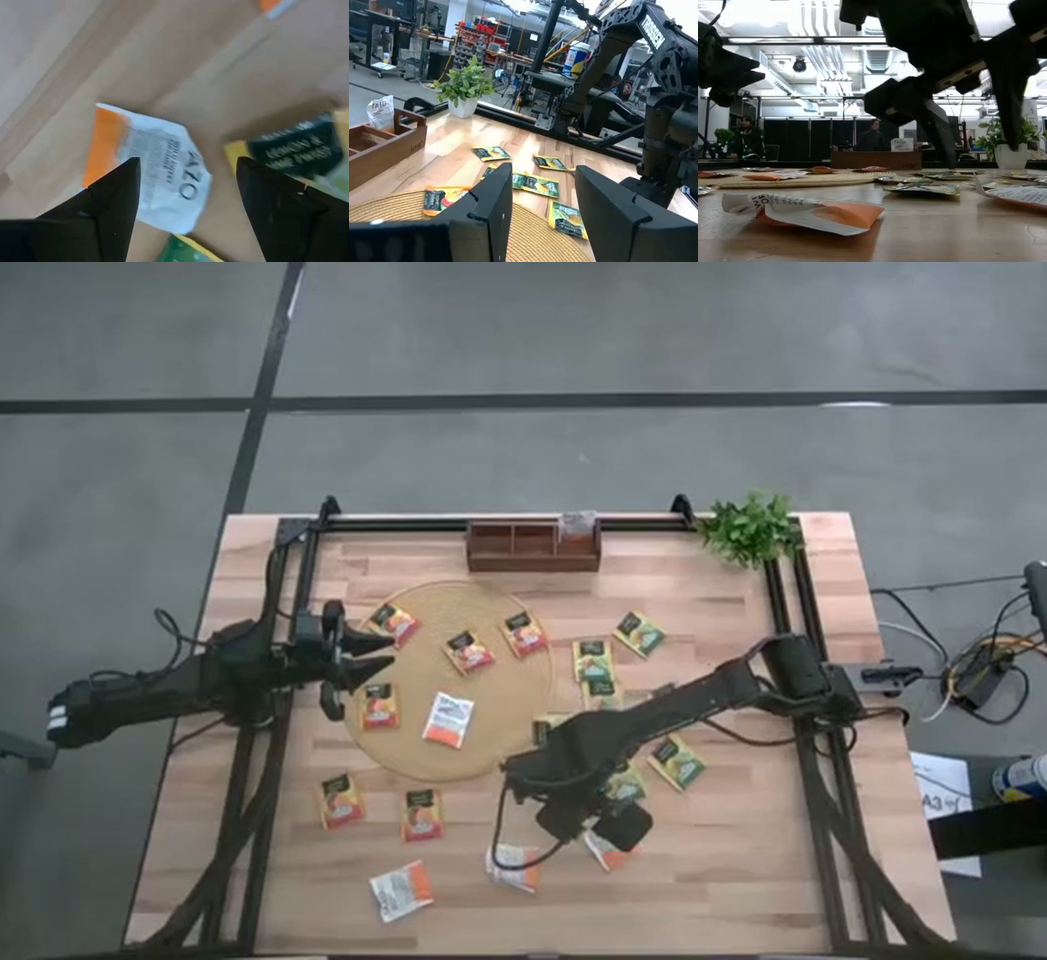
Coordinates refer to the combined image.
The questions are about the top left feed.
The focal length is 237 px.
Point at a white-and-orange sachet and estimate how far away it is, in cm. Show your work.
Position in the image: (150, 172)
Edge pixels: (88, 154), (209, 187)
Size in the image = sqrt((209 - 88)^2 + (187 - 154)^2) = 125 px
Real size: about 8.1 cm
Distance = focal length * real size / size in the image = 237 * 8.1 / 125 = 15.4 cm
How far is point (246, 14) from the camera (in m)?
0.122
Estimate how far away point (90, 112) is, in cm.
15.4
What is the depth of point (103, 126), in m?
0.151
